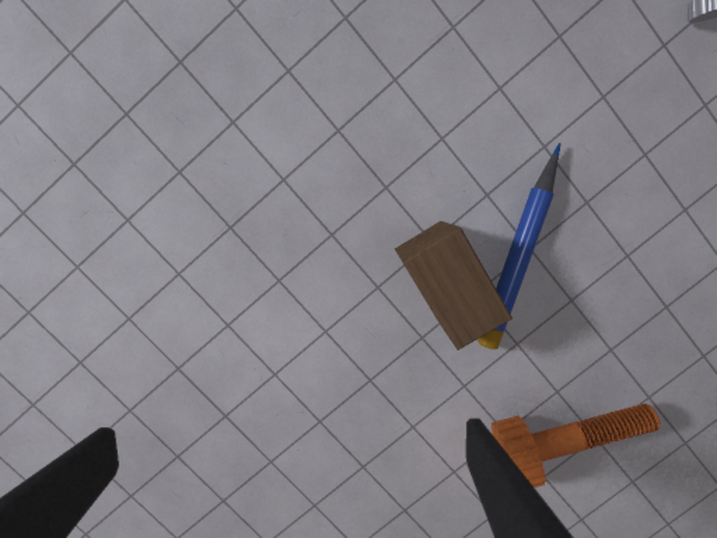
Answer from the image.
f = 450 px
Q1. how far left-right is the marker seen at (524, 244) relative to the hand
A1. Roughly 11.1 cm to the right for the marker seen at (524, 244).

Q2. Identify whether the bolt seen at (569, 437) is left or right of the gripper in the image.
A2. I'd say right.

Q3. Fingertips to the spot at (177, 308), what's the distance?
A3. About 15.5 cm.

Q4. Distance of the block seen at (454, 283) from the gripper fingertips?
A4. About 11.1 cm from the block seen at (454, 283).

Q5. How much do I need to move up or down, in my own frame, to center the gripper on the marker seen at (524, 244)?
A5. A correction of 4.7 cm up.

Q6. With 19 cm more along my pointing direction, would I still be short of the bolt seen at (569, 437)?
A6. No.

